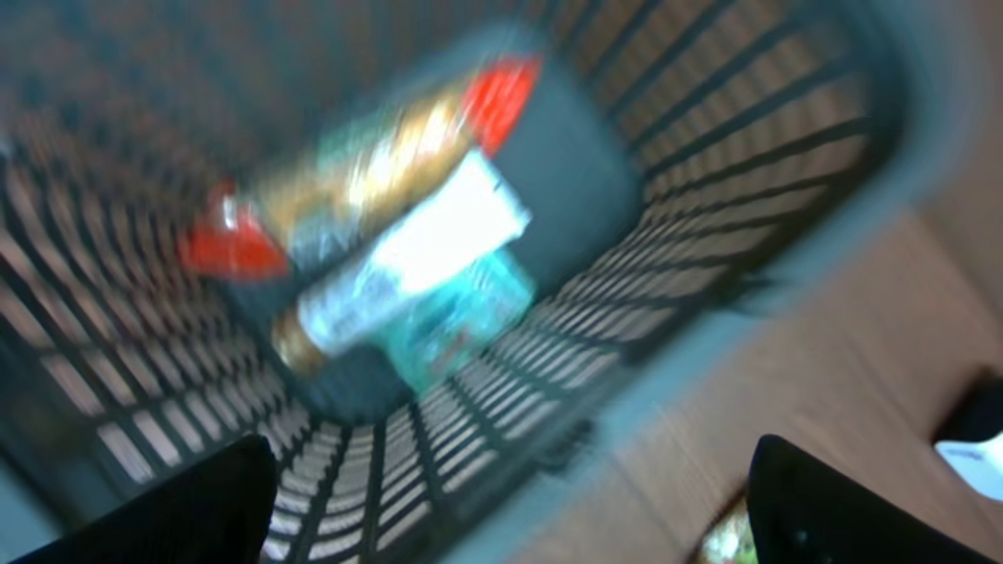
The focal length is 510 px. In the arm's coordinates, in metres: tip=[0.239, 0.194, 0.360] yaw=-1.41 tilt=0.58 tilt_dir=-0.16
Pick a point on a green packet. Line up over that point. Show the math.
Green packet: pixel (436, 336)
Going straight down, the gripper lands at: (420, 359)
Gap right in the image ≈ 0.012 m
Gap up in the image ≈ 0.019 m
Image right, in the arm's axes = (cos(yaw), sin(yaw)) = (cos(-1.41), sin(-1.41)) = (0.160, -0.987)
Image up, in the arm's axes = (-sin(yaw), cos(yaw)) = (0.987, 0.160)
Move = gap right × image right + gap up × image up = 0.012 × (0.160, -0.987) + 0.019 × (0.987, 0.160) = (0.021, -0.009) m
Goal = tip + move = (0.239, 0.194) + (0.021, -0.009) = (0.260, 0.185) m
Distance to move = √(0.021² + (-0.009)²) = 0.023 m
Lined up before moving (within 0.02 m)? 0.023 ≥ 0.02, so no
